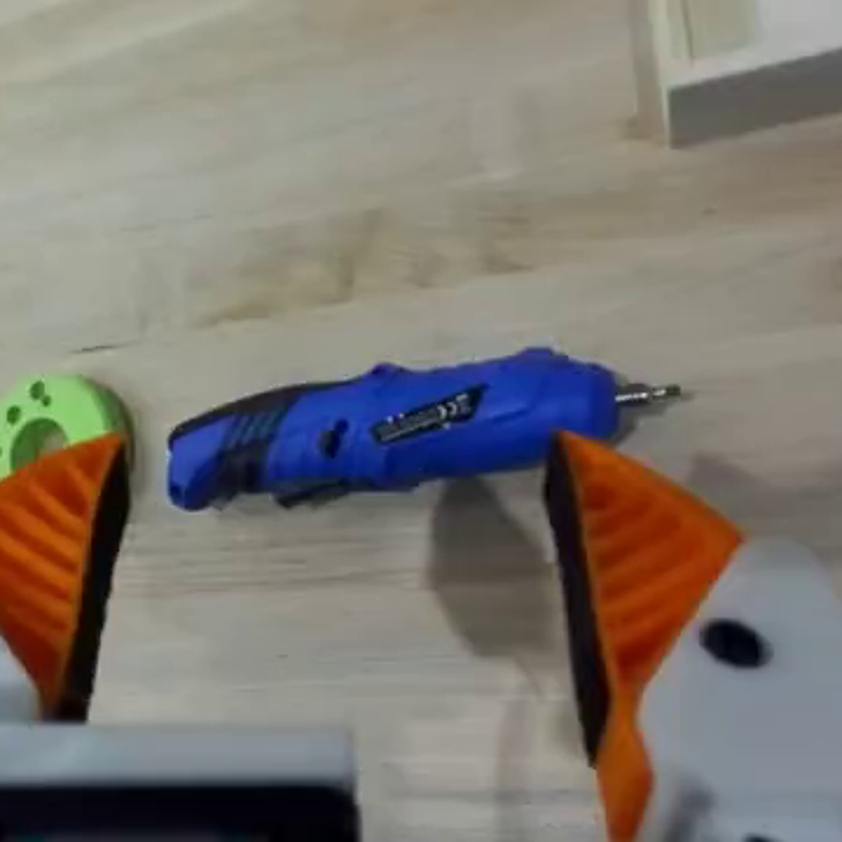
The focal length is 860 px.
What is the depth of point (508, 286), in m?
0.388
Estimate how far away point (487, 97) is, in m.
0.410
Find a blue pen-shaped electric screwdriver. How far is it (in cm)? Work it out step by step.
Pixel: (396, 429)
Edges: (171, 458), (676, 387)
Span in the image = √((676 - 171)² + (458 - 387)²) = 510 px
Actual span ≈ 22.2 cm
Depth = focal length · actual span / span in the image = 860 · 22.2 / 510 = 37.4 cm
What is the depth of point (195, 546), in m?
0.425
